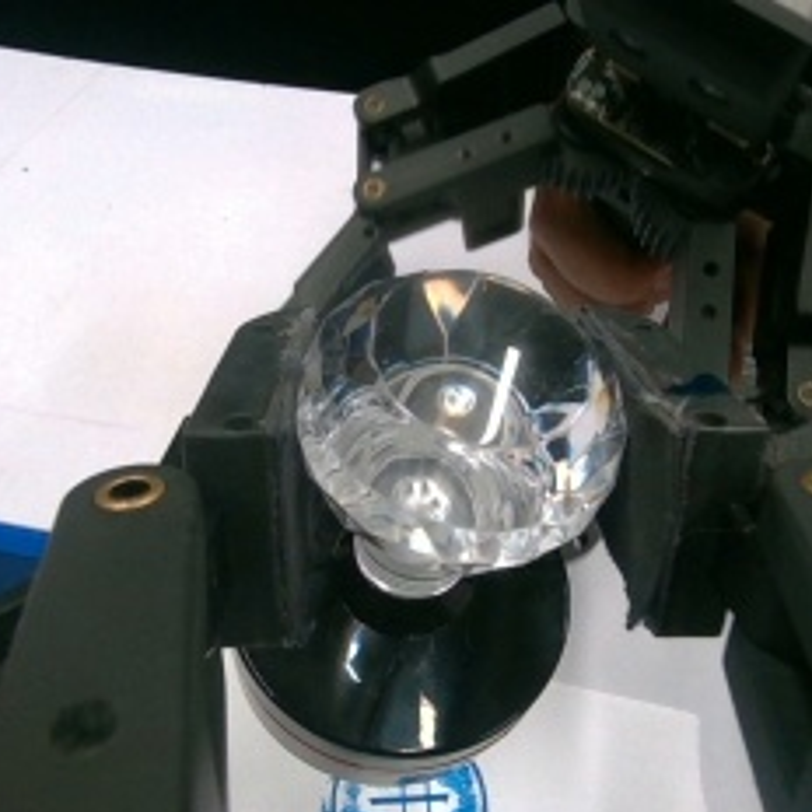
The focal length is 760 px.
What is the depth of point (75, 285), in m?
0.324
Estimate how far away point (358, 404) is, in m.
0.098
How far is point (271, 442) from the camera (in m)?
0.081
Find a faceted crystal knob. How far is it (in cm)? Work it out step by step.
Position in the image: (460, 411)
Edges: (324, 485), (593, 350)
Size in pixels = sqrt((593 - 324)^2 + (485 - 350)^2) = 301 px
Physical size: about 4.0 cm
Distance from the camera = focal length * physical size / size in pixels = 760 * 4.0 / 301 = 10.1 cm
